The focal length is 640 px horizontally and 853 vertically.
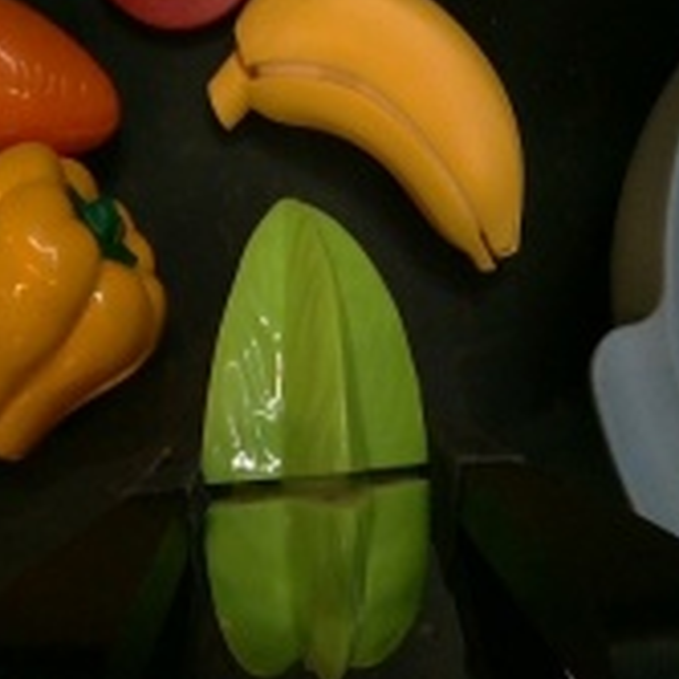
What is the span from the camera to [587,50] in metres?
0.208

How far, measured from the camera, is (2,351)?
0.142 metres

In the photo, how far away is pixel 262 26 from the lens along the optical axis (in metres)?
0.172

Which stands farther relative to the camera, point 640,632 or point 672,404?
point 672,404

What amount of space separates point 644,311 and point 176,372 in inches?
4.82

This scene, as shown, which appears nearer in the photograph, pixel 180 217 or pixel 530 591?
pixel 530 591

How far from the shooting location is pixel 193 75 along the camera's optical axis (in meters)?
0.190

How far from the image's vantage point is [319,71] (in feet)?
0.568

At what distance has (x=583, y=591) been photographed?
8.0cm

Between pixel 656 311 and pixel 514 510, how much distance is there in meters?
0.069

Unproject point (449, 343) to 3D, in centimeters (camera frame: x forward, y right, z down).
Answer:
(19.6, 3.3, 0.1)

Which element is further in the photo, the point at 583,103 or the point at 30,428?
the point at 583,103

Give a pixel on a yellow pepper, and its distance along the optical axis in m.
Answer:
(42, 290), 0.140 m

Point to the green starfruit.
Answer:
(315, 473)

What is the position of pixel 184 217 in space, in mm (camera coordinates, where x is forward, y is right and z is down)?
(187, -46, -27)

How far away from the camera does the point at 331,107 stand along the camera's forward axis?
175 mm

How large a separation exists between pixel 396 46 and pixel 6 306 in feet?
0.360

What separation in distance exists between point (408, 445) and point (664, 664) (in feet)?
0.179

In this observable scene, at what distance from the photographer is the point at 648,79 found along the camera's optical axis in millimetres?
210

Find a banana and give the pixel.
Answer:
(396, 87)
